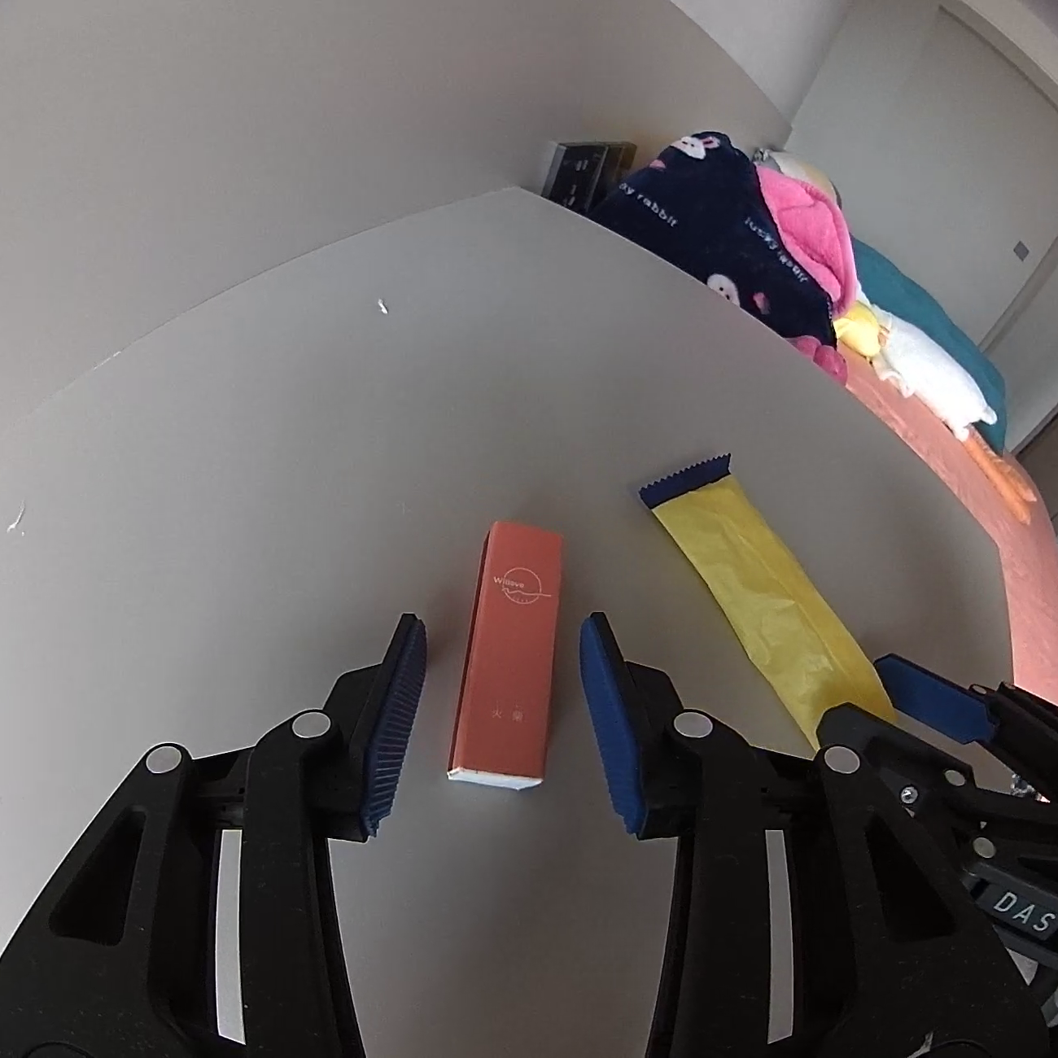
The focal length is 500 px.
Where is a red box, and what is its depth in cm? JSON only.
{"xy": [501, 729], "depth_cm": 10.2}
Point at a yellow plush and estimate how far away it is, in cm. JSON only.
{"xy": [859, 328], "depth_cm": 102.8}
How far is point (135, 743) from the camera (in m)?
0.089
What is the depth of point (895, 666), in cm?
13.8
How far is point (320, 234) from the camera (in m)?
0.210
